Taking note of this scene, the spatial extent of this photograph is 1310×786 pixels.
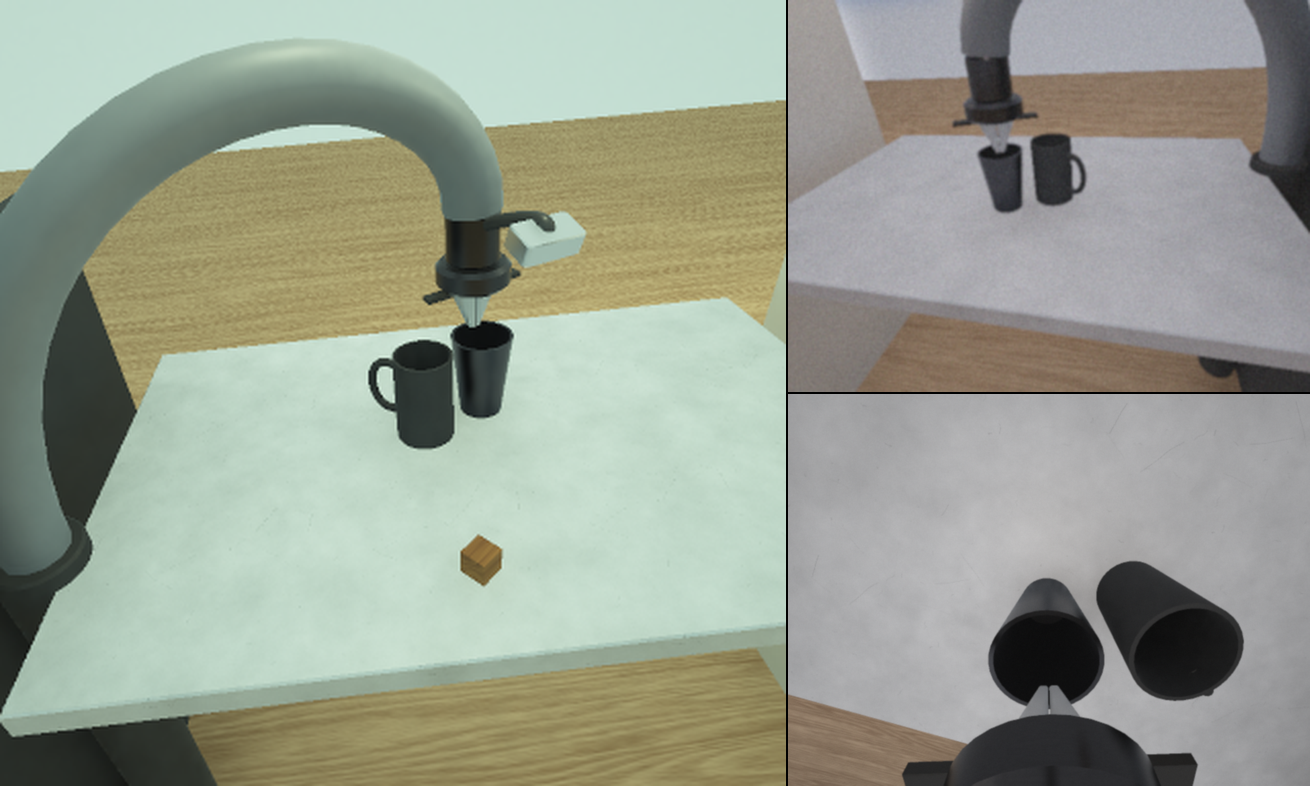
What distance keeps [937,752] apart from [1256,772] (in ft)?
4.028

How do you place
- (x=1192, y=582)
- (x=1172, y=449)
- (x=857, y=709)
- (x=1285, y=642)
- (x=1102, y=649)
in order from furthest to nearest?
(x=857, y=709) > (x=1285, y=642) > (x=1192, y=582) > (x=1172, y=449) > (x=1102, y=649)

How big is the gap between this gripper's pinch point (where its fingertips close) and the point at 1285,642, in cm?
27.4

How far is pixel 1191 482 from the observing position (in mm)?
211

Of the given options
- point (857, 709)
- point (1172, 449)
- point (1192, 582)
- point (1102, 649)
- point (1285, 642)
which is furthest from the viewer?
point (857, 709)

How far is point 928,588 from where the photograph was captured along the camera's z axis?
241mm

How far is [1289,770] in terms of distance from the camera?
0.327 meters

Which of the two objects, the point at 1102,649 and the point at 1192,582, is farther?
the point at 1192,582

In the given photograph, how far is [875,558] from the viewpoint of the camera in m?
0.231

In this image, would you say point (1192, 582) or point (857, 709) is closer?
point (1192, 582)

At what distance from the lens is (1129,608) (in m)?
0.164

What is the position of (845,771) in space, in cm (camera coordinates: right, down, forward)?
(-95.6, 85.2, 116.9)

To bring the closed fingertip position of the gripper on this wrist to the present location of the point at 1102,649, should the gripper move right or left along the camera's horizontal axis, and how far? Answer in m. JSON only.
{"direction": "right", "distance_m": 0.032}

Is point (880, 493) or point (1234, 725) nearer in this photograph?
point (880, 493)

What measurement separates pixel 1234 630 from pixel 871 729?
1414 mm

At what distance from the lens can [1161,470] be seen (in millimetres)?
208

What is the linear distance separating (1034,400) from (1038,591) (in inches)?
5.79

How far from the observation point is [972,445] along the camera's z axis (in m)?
0.201

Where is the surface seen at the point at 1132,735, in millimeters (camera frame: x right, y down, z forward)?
(102, 177, 305)

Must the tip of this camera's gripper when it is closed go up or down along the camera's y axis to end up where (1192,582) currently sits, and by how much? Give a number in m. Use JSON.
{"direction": "up", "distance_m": 0.070}

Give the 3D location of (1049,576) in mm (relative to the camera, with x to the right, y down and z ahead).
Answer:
(0, -14, 238)

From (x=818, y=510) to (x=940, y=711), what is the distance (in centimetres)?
23.6

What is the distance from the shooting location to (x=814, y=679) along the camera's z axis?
0.275m

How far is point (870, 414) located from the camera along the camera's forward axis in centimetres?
19.4

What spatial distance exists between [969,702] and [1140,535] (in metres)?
0.257

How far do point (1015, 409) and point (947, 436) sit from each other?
0.192 feet

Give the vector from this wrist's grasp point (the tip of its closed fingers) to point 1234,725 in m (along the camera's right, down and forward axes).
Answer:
(0.223, 0.101, 0.149)
